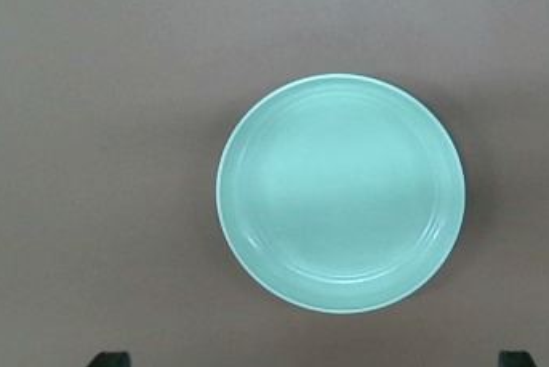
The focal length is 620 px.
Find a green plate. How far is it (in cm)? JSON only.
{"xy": [341, 180], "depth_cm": 51.1}
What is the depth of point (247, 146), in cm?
49.7
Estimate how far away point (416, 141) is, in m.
0.501
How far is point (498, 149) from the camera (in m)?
0.508
